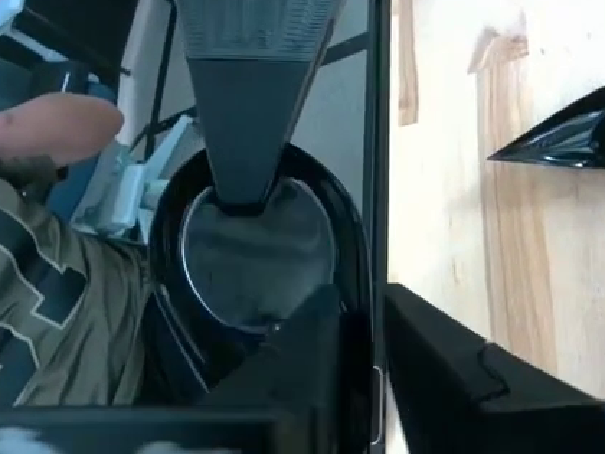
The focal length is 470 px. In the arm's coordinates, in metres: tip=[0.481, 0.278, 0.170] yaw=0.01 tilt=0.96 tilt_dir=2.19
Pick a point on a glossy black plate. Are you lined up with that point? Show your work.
Glossy black plate: at (251, 254)
Spot straight below the gripper: (565, 365)
Gap right in the picture ~ -0.036 m
Gap up in the picture ~ 0.019 m
Picture right, in the arm's axes = (cos(yaw), sin(yaw)) = (cos(0.01), sin(0.01)) = (1.000, 0.010)
Picture up, in the arm's axes = (-sin(yaw), cos(yaw)) = (-0.010, 1.000)
Move = gap right * picture right + gap up * picture up = -0.036 * (1.000, 0.010) + 0.019 * (-0.010, 1.000) = (-0.036, 0.019) m
Target = tip + move = (0.481, 0.278) + (-0.036, 0.019) = (0.445, 0.297) m
Distance to move = sqrt((-0.036)**2 + 0.019**2) = 0.041 m
Lined up (within 0.02 m)? 0.041 >= 0.02, so no
